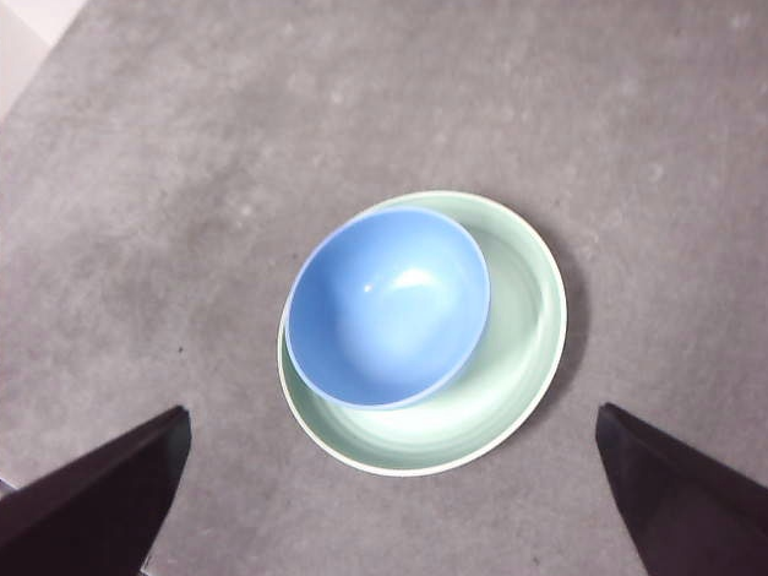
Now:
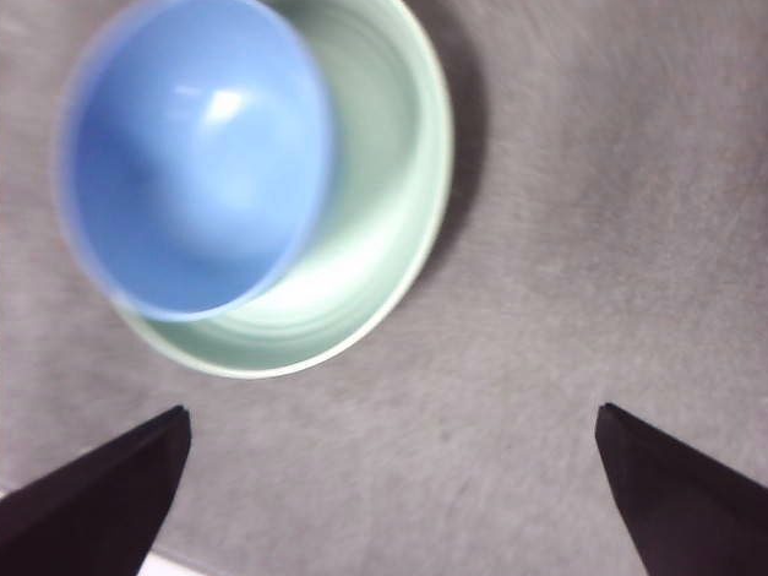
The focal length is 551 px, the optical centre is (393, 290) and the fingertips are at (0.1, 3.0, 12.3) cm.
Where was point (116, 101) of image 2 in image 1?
[337, 263]
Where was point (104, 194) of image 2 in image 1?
[310, 320]
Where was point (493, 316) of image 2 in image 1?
[585, 463]
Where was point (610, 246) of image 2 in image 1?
[680, 421]
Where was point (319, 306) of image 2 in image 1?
[441, 434]
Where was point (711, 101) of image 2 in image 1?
[752, 331]
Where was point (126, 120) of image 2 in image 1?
[335, 279]
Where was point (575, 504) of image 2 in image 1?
out of view
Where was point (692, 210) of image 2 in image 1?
[741, 402]
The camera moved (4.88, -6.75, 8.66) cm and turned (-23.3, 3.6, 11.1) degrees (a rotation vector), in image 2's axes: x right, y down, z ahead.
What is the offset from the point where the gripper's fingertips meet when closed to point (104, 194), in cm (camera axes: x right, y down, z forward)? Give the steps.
In image 1: (310, 320)
Lens distortion: small
Corrected for the turn = (310, 320) rotated by (23.3, -3.6, -11.1) degrees = (253, 109)
Shift in x = 253 − 104 = 149 px
Pixels from centre = 253 − 393 = -140 px
Depth = (focal length × move right − pixels from centre × move ahead) ÷ shift = (551 × 4.88 − (-140) × 8.66) ÷ 149 = (2688.88 − (-1212.4)) ÷ 149 = 3901.28 ÷ 149 = 26.2 cm
Right of the camera ≈ -13.6 cm
Down from the camera ≈ -4.5 cm
Offset = (right, down, depth) − fingertips = (-13.6, -4.5, 26.2) − (0.1, 3.0, 12.3) = (-13.7, -7.5, 13.9) cm
If I closed now, would that point be between the fingertips? no
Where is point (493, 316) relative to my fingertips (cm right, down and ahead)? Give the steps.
In image 1: (585, 463)
Lens distortion: small
Corrected for the turn = (585, 463) rotated by (23.3, -3.6, -11.1) degrees = (549, 199)
Shift in y = 199 − 316 = -117 px
Pixels from centre = 199 − 290 = -91 px
Depth = (focal length × move down − pixels from centre × move ahead) ÷ shift = (551 × (-6.75) − (-91) × 8.66) ÷ (-117) = (-3719.25 − (-788.06)) ÷ (-117) = -2931.19 ÷ (-117) = 25.1 cm
Right of the camera = (x − centre x) × depth ÷ focal length = (493 − 393) × 25.1 ÷ 551 = 4.6 cm
Down from the camera = (y − centre y) × depth ÷ focal length = (316 − 290) × 25.1 ÷ 551 = 1.2 cm
Offset = (right, down, depth) − fingertips = (4.6, 1.2, 25.1) − (0.1, 3.0, 12.3) = (4.5, -1.8, 12.8) cm
If I closed now, would that point be between the fingertips? no
